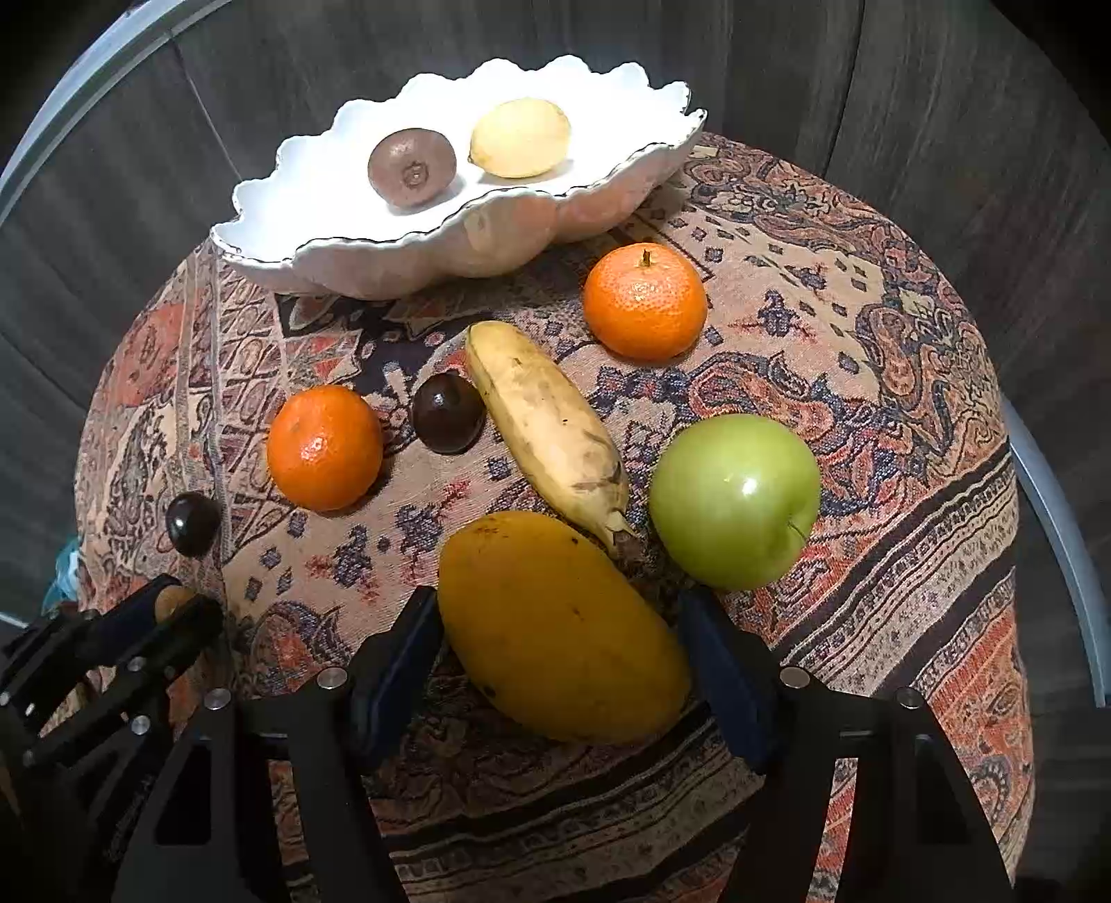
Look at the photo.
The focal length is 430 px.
With the gripper opened to 1 cm, will the banana fit between the fingers? Reply YES or NO.
NO.
Seen from the camera, which is farther off, the banana or the white scalloped bowl?
white scalloped bowl
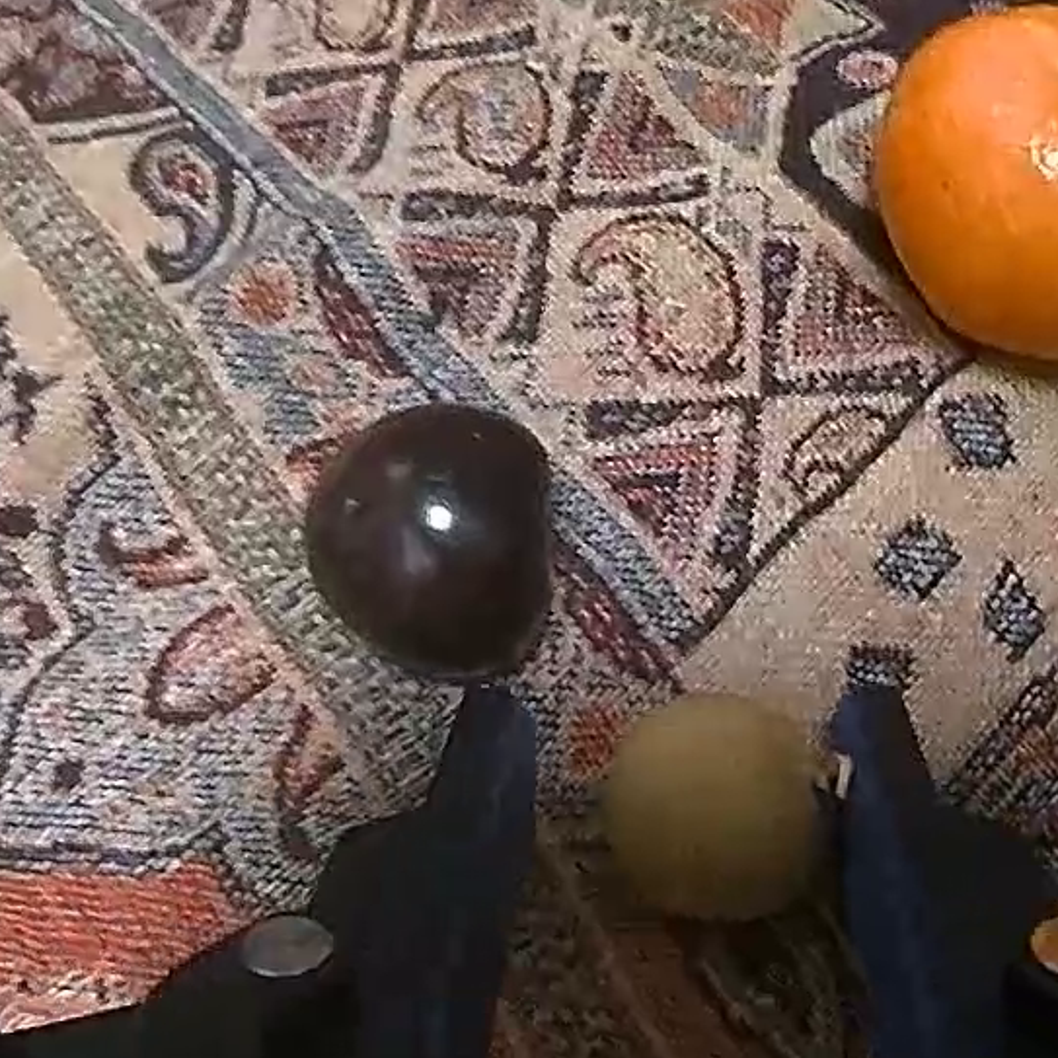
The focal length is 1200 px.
With the gripper opened to 5.5 cm, will the dark round fruit at (425, 525) fit between the fingers? Reply YES or NO.
YES.
Seen from the camera, which is farther off, the dark round fruit at (425, 525) or the patterned cloth?
patterned cloth
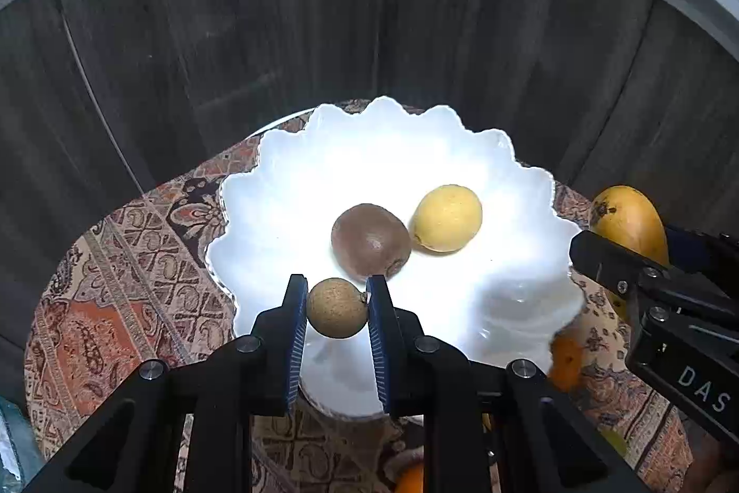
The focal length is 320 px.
With the gripper opened to 13 cm, will the kiwi at (370, 242) fit between the fingers? Reply YES or NO.
YES.
Seen from the camera, which is farther off, the kiwi at (370, 242) or the small brownish-green round fruit at (335, 306)?
kiwi
